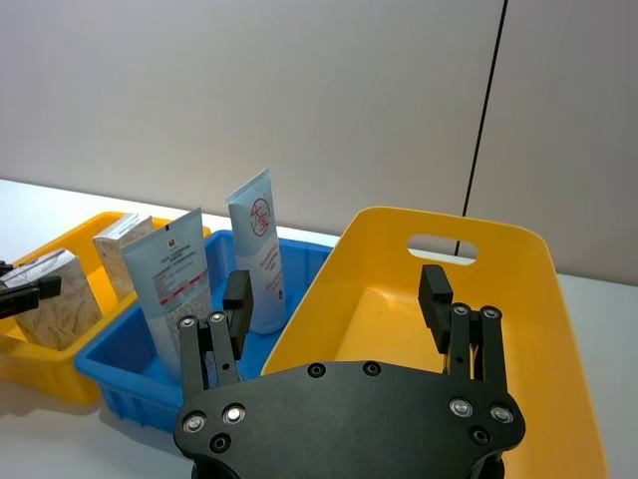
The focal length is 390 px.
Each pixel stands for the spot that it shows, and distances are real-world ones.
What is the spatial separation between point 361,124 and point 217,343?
42.3cm

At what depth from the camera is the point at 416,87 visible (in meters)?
0.47

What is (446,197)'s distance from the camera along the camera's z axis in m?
0.53

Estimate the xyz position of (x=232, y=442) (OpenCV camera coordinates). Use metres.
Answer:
(-0.024, 0.055, 0.104)

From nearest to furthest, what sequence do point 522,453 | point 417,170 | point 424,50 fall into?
point 522,453 → point 424,50 → point 417,170

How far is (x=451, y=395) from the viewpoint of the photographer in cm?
11.2

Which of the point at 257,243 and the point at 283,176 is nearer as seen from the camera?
the point at 257,243

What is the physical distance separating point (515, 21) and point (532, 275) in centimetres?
26.2

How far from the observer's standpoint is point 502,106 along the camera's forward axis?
0.45 m

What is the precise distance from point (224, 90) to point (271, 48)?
0.10 metres

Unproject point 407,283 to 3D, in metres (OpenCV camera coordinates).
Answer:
(0.107, 0.057, 0.484)

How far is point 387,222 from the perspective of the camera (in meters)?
0.44

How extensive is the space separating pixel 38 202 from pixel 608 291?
943 millimetres

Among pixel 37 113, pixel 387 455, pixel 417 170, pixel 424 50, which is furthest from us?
pixel 37 113

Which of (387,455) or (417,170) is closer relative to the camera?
(387,455)

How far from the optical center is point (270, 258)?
1.311 ft

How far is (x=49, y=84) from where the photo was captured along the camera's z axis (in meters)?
0.65

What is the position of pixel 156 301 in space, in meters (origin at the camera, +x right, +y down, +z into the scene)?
(-0.124, 0.048, 0.294)

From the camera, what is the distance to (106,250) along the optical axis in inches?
16.87

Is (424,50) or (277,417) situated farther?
(424,50)

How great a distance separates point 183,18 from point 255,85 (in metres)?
0.12

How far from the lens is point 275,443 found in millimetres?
103

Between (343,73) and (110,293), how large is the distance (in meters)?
0.41
